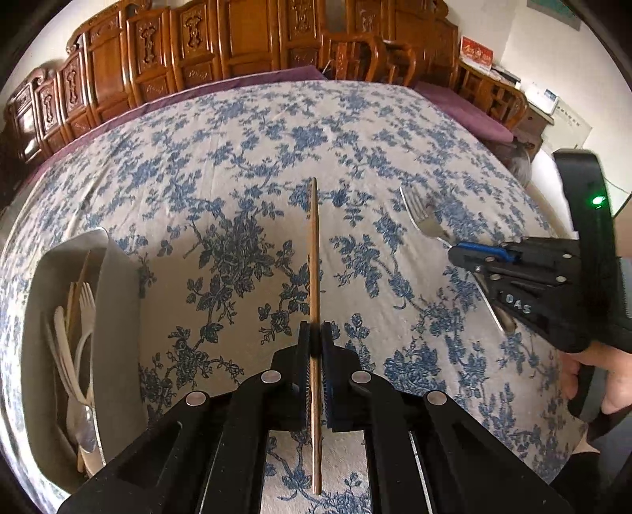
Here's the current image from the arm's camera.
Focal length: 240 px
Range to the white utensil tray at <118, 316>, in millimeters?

approximately 128 millimeters

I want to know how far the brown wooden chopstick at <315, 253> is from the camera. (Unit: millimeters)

approximately 151 millimeters

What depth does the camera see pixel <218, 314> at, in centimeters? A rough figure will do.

approximately 17 centimeters

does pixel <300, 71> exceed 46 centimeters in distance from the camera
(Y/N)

Y

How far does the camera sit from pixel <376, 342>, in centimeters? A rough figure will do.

approximately 16 centimeters

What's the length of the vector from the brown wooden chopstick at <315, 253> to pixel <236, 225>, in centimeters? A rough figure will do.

approximately 10 centimeters

